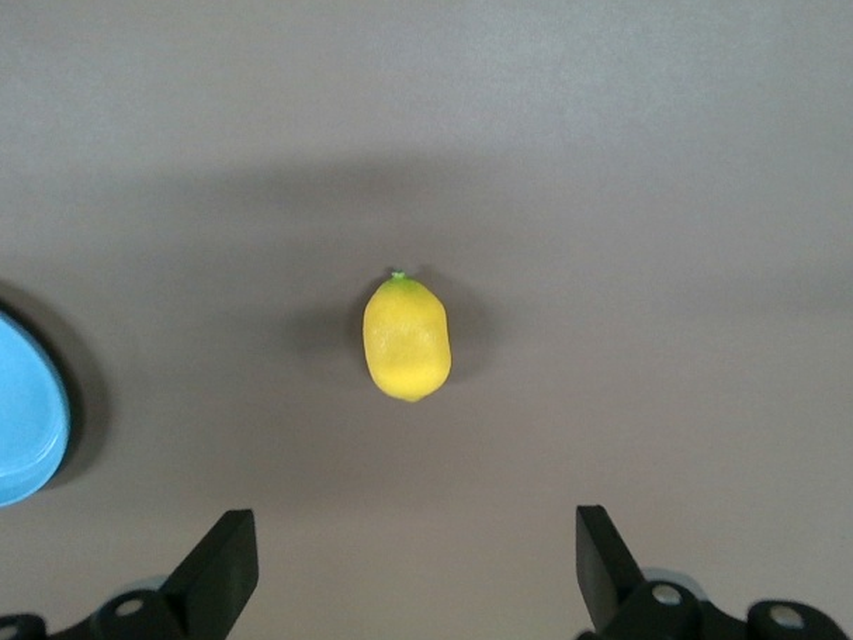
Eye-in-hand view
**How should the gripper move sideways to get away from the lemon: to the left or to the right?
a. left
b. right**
b

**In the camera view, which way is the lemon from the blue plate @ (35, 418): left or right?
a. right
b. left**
a

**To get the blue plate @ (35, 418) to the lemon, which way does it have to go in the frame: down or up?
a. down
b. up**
b

